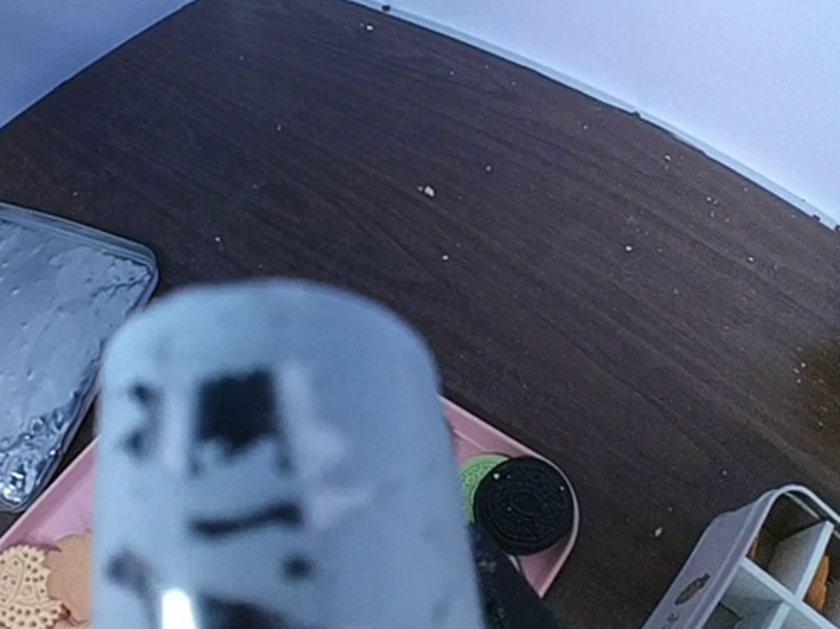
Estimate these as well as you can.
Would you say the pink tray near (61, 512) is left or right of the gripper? My answer: left.
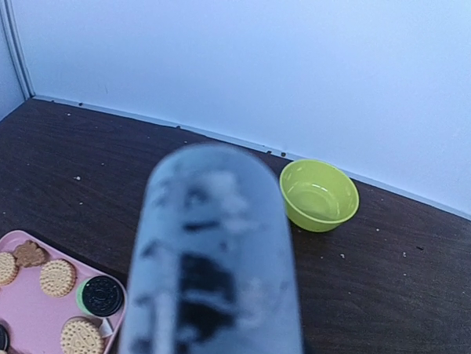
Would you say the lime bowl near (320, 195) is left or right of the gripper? My answer: right.
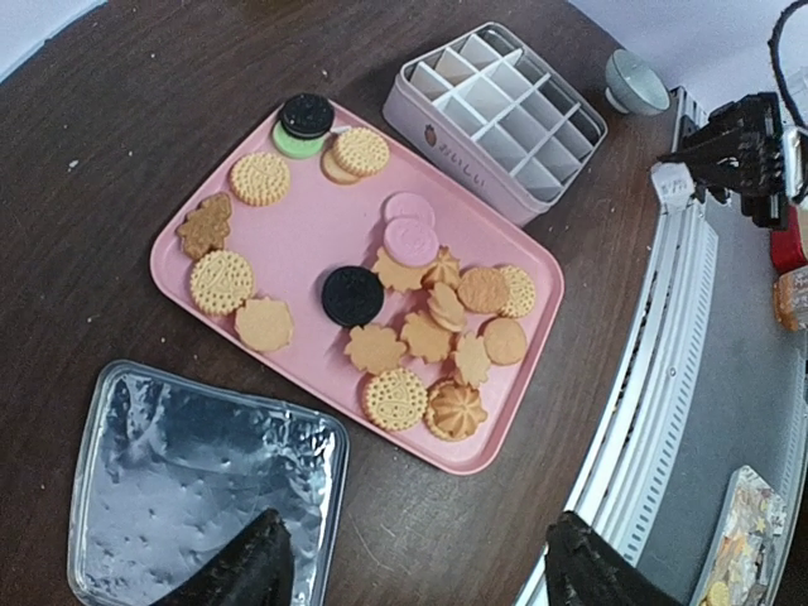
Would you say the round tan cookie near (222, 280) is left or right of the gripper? My answer: left.
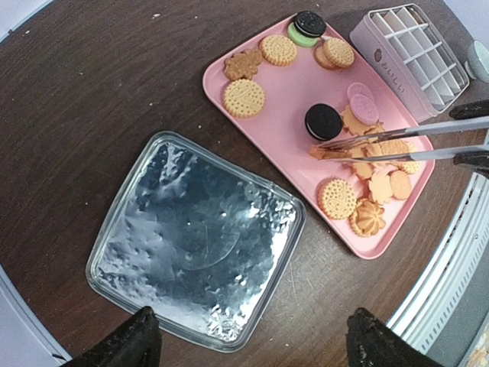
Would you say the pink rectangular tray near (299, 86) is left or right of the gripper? My answer: right.
